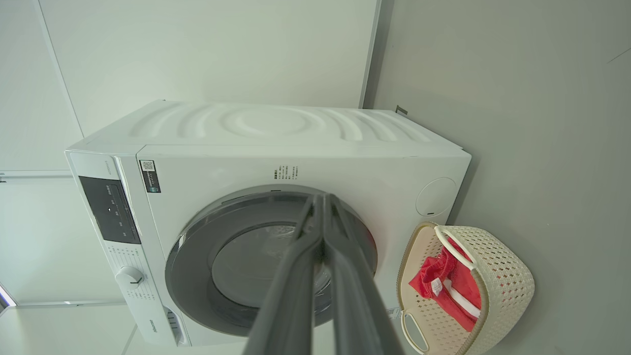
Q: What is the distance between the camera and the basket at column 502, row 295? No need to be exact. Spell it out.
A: thirty-eight centimetres
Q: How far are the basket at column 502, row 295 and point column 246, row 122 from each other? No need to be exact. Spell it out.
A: sixty centimetres
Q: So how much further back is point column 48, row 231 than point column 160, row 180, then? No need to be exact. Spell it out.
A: sixty-two centimetres
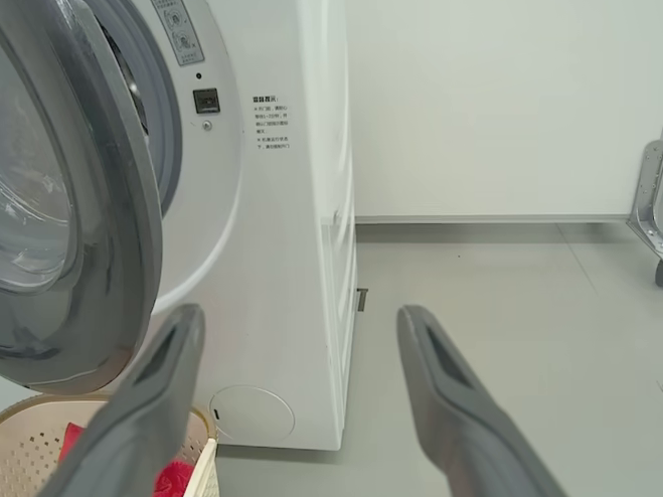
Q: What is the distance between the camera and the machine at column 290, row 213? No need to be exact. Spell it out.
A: forty-seven centimetres
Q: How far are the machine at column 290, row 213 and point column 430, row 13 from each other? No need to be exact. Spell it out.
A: sixty-three centimetres
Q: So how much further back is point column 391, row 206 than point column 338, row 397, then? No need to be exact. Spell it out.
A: fifty-two centimetres
